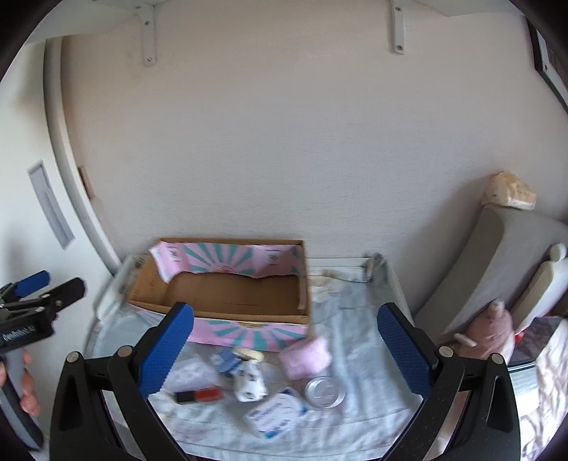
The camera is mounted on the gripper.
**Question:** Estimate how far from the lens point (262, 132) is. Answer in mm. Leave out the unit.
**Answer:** 304

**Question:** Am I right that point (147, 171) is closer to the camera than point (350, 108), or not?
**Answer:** No

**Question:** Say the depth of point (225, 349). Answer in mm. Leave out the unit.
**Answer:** 309

